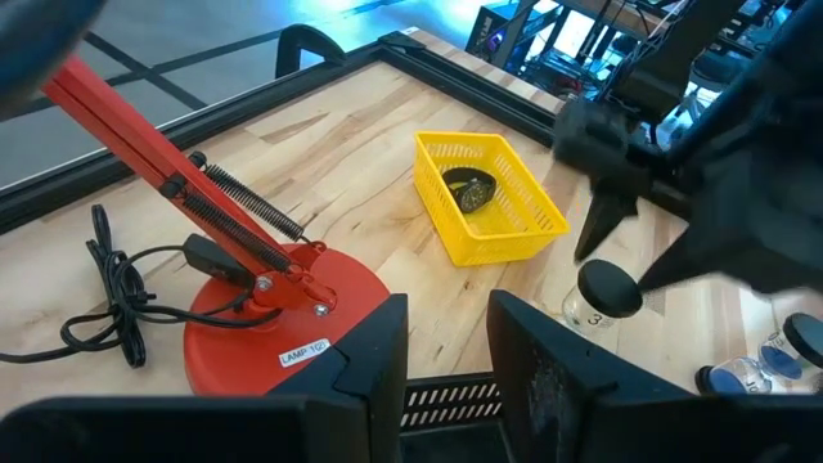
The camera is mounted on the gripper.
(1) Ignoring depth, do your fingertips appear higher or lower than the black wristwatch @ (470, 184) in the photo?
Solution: lower
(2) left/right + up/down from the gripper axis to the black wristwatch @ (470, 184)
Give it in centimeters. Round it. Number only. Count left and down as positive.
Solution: -5, 4
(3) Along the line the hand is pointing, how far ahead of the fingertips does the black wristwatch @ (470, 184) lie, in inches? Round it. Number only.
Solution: 13
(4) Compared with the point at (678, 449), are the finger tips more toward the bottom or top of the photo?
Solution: top
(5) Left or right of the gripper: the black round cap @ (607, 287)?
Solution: right
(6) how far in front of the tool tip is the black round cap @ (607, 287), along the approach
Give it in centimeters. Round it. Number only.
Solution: 16
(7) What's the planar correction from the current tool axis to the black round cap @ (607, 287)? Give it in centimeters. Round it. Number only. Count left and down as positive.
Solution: -12, 7
